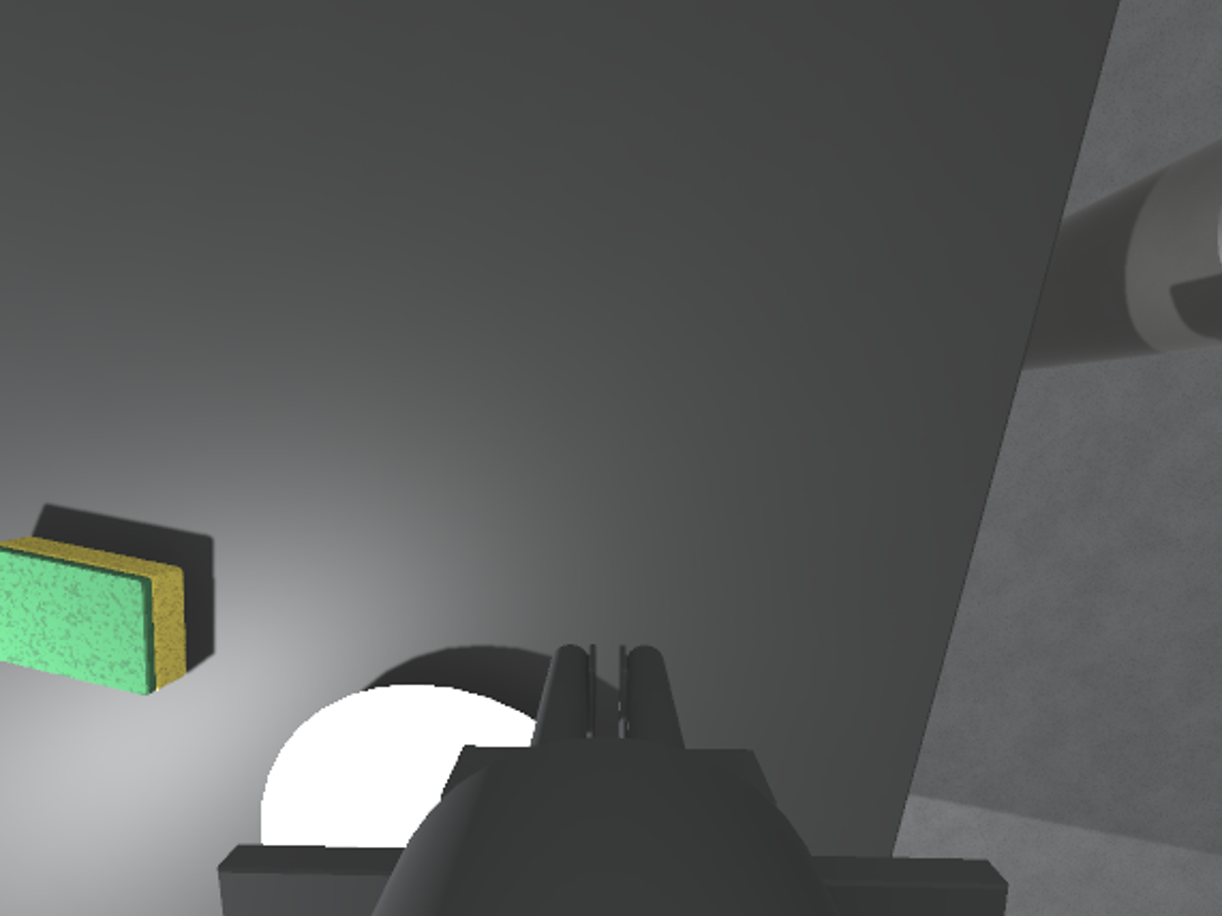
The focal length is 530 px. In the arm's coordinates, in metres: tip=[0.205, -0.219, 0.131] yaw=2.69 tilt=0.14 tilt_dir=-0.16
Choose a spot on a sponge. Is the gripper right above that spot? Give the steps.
Sponge: at (84, 613)
Where the gripper would land: (636, 575)
Offset right in the picture ≈ -0.321 m
Offset up in the picture ≈ -0.031 m
Picture right, in the arm's axes = (cos(yaw), sin(yaw)) = (cos(2.69), sin(2.69)) = (-0.900, 0.436)
Picture up, in the arm's axes = (-sin(yaw), cos(yaw)) = (-0.436, -0.900)
Move = offset right × picture right + offset up × picture up = -0.321 × (-0.900, 0.436) + (-0.031) × (-0.436, -0.900) = (0.302, -0.112) m
Target = tip + move = (0.205, -0.219) + (0.302, -0.112) = (0.507, -0.331) m
Distance to move = √(0.302² + (-0.112)²) = 0.322 m
Lined up (within 0.02 m)? 0.322 ≥ 0.02, so no
